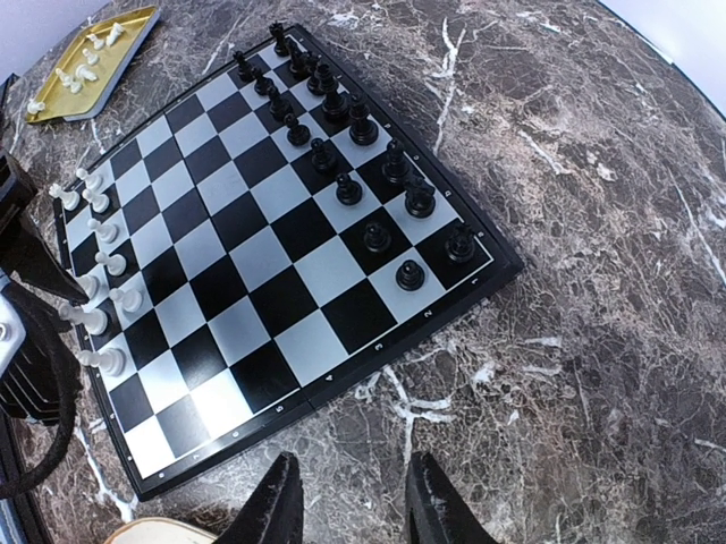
what depth is the point at 204,300 at
230 millimetres.
what depth is the point at 104,500 at
217 millimetres.
Figure out the depth difference between the point at 121,113 and the closer point at 295,92
60 millimetres.
Checking: how far is the point at 653,65 from my camera right now?
245 millimetres.
What's the z-distance of the point at 208,82 from the camera?
291 millimetres.
How far does the point at 311,35 lie from the point of view of this shot?
287 millimetres.
